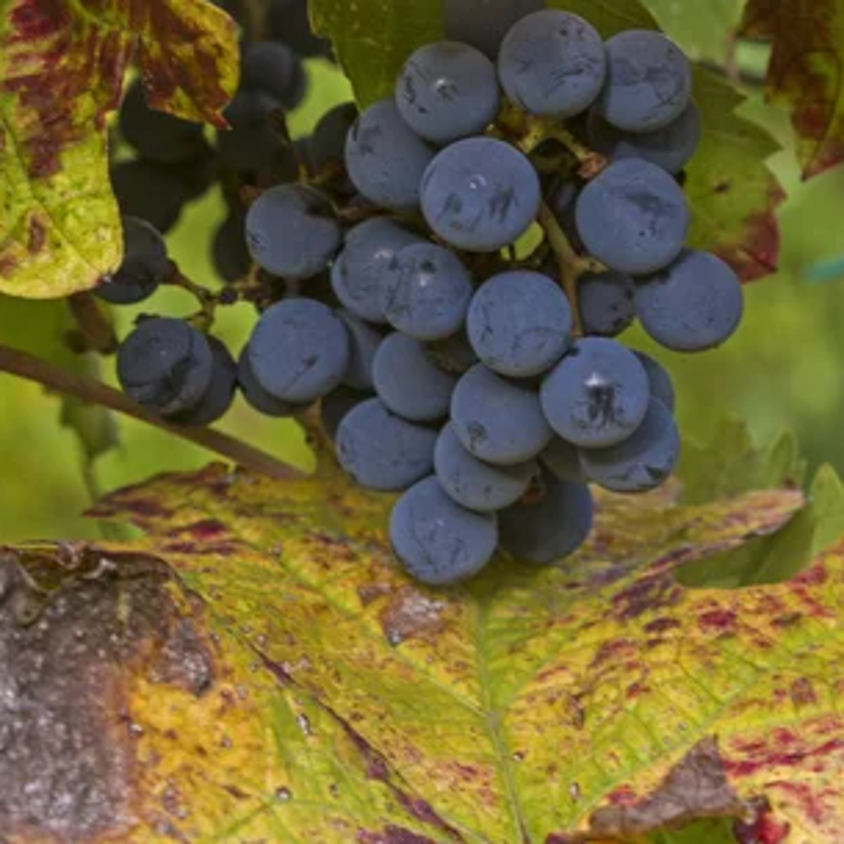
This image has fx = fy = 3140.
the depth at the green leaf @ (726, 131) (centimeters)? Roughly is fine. Around 42 cm.
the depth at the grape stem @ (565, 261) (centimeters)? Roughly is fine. Around 38 cm.
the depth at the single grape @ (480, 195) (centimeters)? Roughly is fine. Around 36 cm.
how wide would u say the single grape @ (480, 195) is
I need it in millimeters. Best guess: 13 mm.
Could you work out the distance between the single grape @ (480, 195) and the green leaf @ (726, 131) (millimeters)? That's roughly 70 mm.
